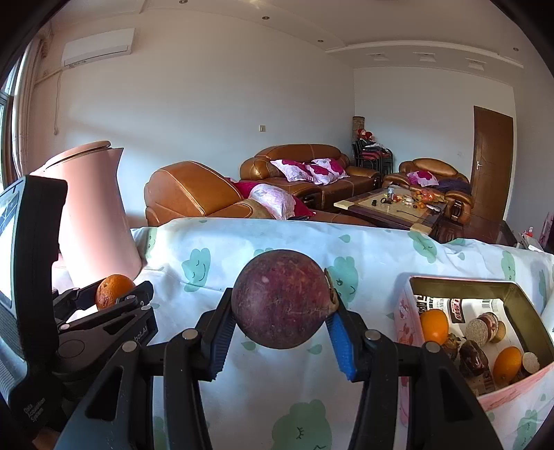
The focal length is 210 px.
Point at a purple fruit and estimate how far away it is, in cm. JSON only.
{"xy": [281, 302], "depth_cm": 8.6}
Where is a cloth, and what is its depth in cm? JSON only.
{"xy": [262, 394], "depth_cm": 13.6}
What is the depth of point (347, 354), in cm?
6.9
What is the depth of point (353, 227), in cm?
26.1
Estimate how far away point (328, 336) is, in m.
0.187
